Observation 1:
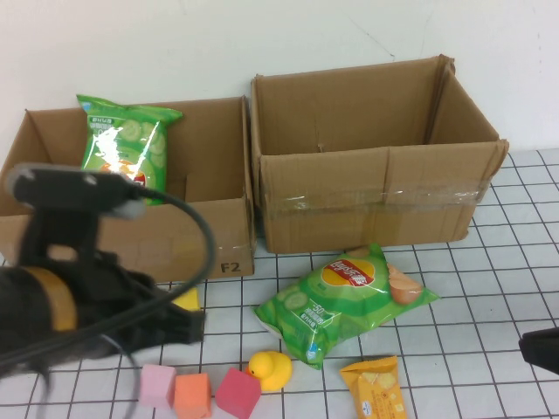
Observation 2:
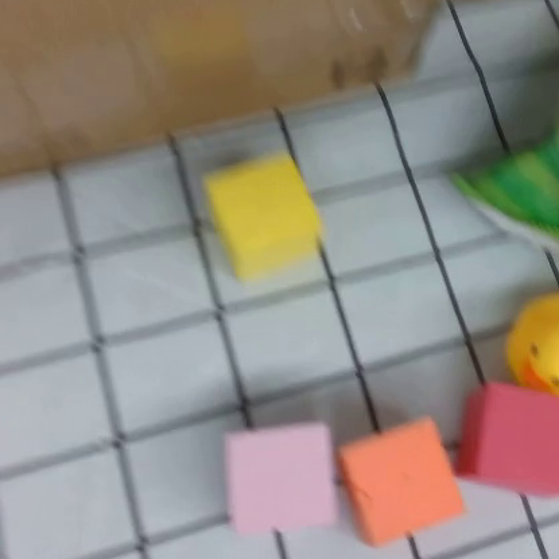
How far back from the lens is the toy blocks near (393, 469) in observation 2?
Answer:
Around 11.9in.
